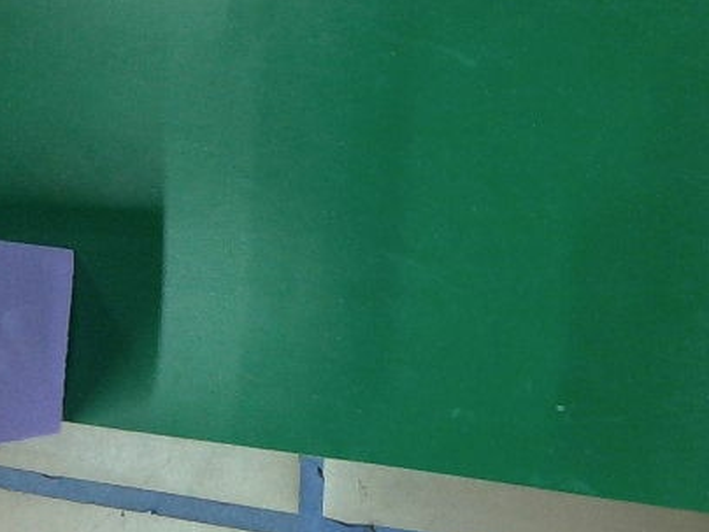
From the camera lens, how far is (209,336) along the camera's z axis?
0.819ft

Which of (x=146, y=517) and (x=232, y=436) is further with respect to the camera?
(x=146, y=517)

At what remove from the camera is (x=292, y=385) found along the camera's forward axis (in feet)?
0.795

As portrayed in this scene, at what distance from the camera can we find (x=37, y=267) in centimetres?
24.6

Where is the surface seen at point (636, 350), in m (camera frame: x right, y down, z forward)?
(0.075, 0.023, 0.216)

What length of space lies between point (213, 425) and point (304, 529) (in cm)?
9.0

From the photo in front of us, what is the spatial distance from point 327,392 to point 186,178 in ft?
0.258

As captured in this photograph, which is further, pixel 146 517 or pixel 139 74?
pixel 146 517

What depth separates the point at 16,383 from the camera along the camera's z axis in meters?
0.240

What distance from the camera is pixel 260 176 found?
245 mm

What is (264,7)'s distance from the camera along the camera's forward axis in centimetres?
24.3

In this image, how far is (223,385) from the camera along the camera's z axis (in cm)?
24.8

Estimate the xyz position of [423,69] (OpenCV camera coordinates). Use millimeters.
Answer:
(19, -55, 230)

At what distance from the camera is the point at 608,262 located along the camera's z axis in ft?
0.715

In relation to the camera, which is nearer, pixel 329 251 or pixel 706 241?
pixel 706 241

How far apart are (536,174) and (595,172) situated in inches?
0.62

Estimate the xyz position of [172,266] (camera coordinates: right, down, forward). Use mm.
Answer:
(-57, 0, 253)

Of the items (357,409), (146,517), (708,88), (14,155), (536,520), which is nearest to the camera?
(708,88)

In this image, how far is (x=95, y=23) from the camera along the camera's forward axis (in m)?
0.258

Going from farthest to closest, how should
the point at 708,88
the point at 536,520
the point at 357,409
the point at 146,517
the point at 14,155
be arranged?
the point at 146,517
the point at 536,520
the point at 14,155
the point at 357,409
the point at 708,88

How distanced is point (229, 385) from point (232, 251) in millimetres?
41

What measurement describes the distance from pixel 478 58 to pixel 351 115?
0.039m

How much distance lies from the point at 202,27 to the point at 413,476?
17.5 cm
